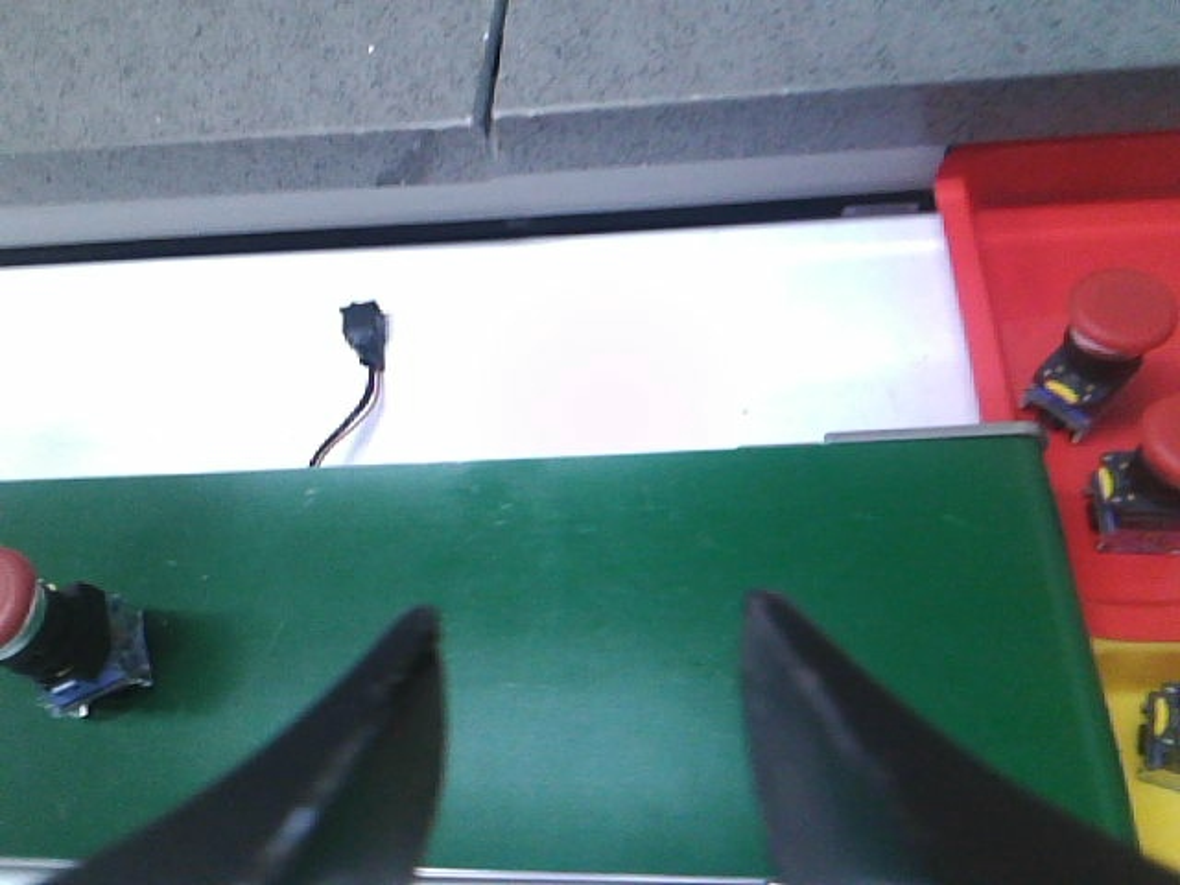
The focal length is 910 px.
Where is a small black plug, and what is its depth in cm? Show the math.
Position in the image: (365, 327)
Edge pixels: (364, 303), (364, 364)
Apparent span = 364 - 303 = 61 px
True span ≈ 3.4 cm
Depth = focal length × true span / apparent span = 910 × 3.4 / 61 = 50.7 cm
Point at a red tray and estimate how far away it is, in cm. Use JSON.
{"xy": [1038, 212], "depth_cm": 46.4}
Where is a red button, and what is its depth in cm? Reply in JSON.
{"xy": [1120, 308], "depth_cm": 34.4}
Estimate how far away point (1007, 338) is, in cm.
43.0
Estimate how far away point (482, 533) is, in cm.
34.9
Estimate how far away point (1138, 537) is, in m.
0.358
